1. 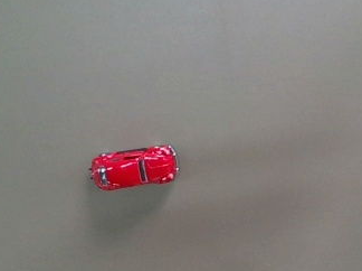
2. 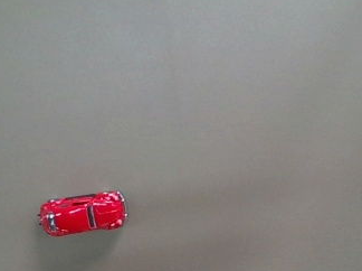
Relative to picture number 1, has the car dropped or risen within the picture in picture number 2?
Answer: Dropped.
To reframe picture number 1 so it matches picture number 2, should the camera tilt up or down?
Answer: Up.
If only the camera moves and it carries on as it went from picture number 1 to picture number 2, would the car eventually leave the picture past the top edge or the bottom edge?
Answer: The bottom edge.
